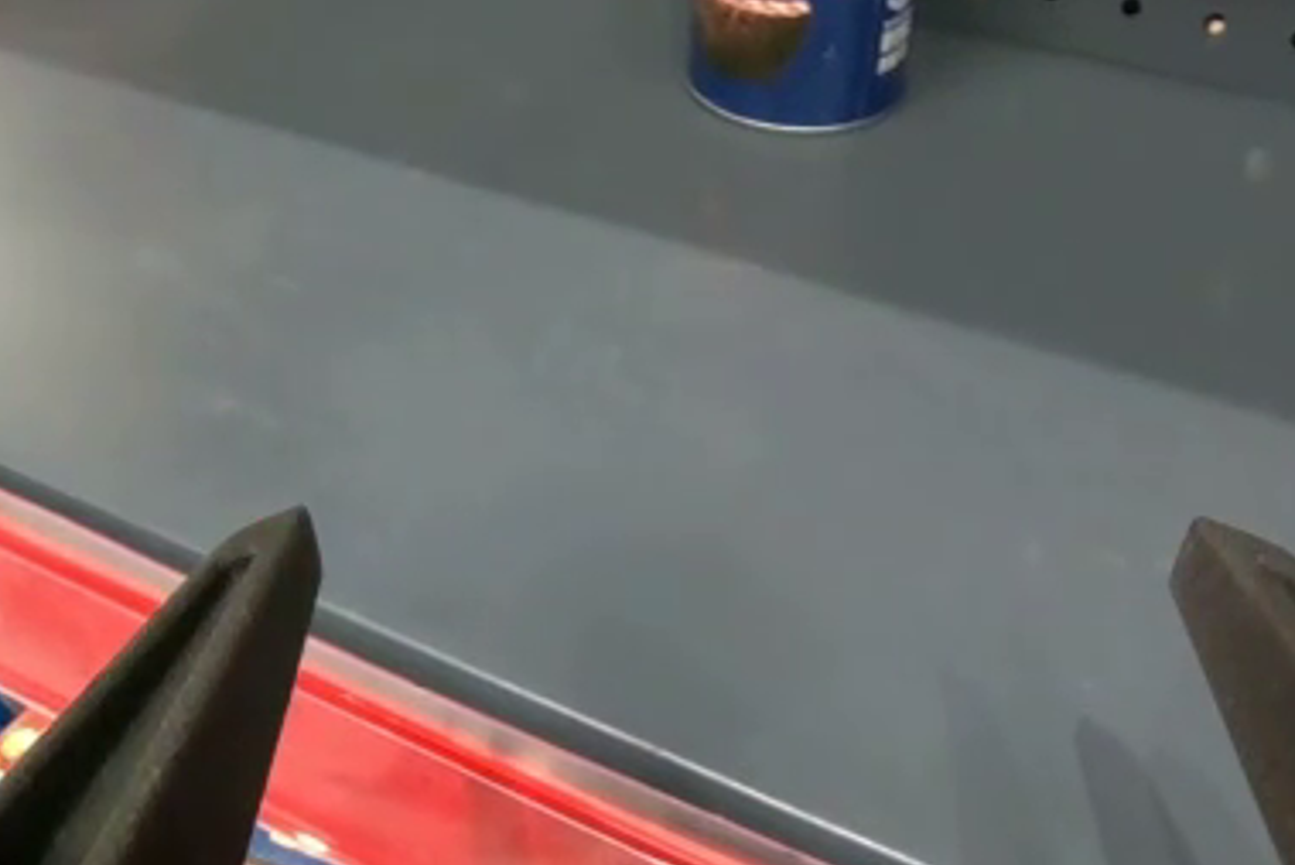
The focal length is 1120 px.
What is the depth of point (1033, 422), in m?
0.25
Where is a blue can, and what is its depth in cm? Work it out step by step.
Location: (801, 39)
Endpoints: (691, 51), (907, 51)
Size in the image = 907 - 691 = 216 px
True size ≈ 6.0 cm
Distance = focal length · true size / size in the image = 1120 · 6.0 / 216 = 31.1 cm
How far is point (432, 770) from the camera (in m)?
0.20
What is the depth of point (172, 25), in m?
0.35
